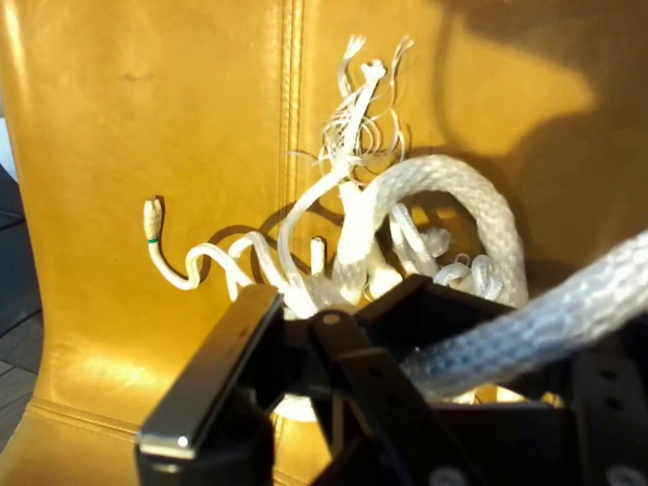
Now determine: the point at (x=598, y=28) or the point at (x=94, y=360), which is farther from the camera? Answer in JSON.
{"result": "point at (x=94, y=360)"}
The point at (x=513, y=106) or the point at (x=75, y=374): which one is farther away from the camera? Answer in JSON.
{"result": "point at (x=75, y=374)"}
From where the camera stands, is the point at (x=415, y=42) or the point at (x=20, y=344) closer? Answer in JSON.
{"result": "point at (x=415, y=42)"}
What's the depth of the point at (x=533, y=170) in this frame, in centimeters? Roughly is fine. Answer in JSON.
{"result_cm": 25}
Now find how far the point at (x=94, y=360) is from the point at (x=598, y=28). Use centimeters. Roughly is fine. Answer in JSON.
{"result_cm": 41}
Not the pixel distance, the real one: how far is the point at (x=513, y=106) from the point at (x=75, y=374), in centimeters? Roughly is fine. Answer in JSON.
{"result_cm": 39}
